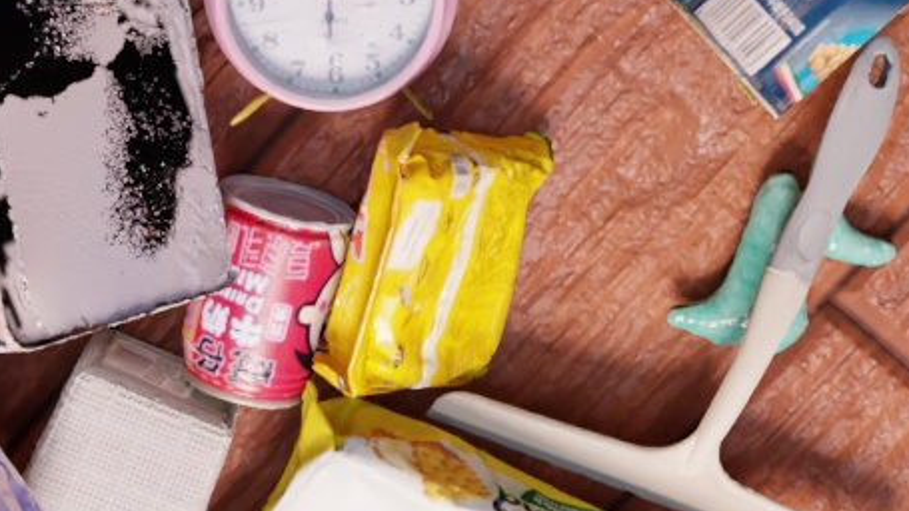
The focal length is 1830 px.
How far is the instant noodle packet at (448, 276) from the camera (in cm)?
83.8
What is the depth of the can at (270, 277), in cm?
85.2
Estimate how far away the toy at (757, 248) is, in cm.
87.3
